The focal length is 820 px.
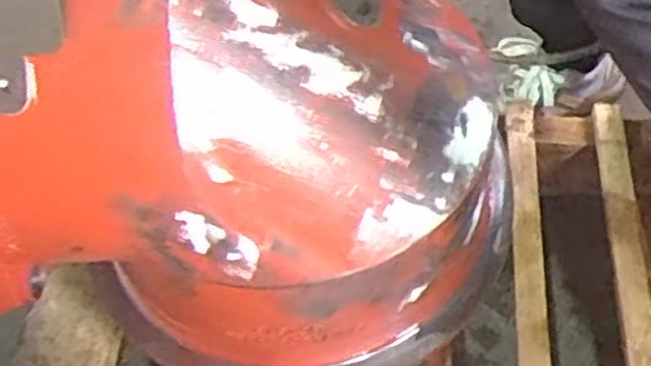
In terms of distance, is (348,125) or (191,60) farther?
(348,125)

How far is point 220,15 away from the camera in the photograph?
0.46 metres

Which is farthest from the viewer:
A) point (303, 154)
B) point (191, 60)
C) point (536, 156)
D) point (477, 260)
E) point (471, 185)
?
point (536, 156)

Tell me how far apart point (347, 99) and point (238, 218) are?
0.10m

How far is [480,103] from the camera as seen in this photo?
57.0 cm

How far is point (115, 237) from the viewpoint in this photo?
0.51 metres

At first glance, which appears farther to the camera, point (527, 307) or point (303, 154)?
point (527, 307)

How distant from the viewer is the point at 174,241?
0.50 meters

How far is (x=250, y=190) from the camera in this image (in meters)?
0.48

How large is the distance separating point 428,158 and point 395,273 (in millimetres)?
80

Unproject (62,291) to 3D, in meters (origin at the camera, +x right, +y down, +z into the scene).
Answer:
(-0.217, 0.090, 0.732)

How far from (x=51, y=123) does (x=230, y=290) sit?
0.16 metres

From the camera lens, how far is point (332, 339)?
1.971 feet

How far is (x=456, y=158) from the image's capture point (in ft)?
1.79

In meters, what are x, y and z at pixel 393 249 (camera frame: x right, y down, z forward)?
(0.044, 0.042, 0.527)

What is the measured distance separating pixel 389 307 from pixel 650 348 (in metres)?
0.23

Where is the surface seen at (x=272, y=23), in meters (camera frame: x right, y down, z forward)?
(-0.029, -0.091, 0.475)

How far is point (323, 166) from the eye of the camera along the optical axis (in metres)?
0.49

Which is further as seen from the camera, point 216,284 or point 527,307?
point 527,307

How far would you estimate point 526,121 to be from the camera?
0.78 m

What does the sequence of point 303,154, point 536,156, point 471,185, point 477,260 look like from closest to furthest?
point 303,154
point 471,185
point 477,260
point 536,156

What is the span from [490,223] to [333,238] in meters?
0.20

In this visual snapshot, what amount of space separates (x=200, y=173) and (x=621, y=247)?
0.41 m
